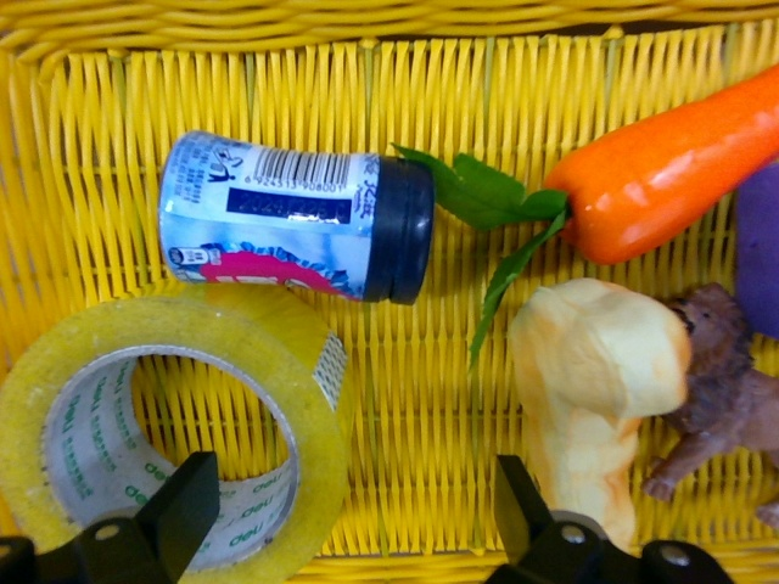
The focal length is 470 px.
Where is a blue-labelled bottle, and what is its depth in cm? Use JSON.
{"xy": [298, 218], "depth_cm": 13.4}
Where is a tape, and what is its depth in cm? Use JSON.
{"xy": [171, 420], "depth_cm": 20.1}
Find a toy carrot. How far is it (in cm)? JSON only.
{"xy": [662, 170], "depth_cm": 14.5}
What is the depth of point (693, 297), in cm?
17.2
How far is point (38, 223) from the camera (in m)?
0.170
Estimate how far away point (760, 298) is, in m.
0.172
